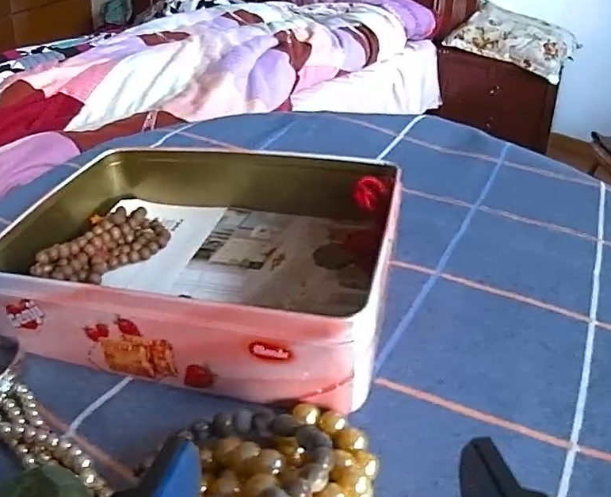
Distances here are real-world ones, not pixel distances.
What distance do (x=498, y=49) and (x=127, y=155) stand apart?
1869 mm

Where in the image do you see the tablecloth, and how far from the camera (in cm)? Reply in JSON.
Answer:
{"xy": [577, 336], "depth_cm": 21.4}

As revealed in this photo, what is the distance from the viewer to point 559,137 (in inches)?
83.39

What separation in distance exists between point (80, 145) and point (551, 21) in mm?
2131

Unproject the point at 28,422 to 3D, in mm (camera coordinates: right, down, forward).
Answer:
(-115, 67, 167)

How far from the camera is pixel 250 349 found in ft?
0.564

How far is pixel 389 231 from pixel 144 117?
597mm

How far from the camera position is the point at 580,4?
1.770m

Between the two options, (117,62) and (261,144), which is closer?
(261,144)

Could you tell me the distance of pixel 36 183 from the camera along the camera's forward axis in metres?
0.371

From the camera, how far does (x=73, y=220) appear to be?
282mm

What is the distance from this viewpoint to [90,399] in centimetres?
18.8

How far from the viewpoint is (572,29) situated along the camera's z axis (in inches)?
72.78

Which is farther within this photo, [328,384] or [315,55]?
[315,55]

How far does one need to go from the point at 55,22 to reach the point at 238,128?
130.49 inches

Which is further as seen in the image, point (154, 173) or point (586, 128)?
point (586, 128)

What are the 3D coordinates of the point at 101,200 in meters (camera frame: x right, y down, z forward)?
(-0.138, -0.036, 0.310)

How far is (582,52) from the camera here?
187.8 cm
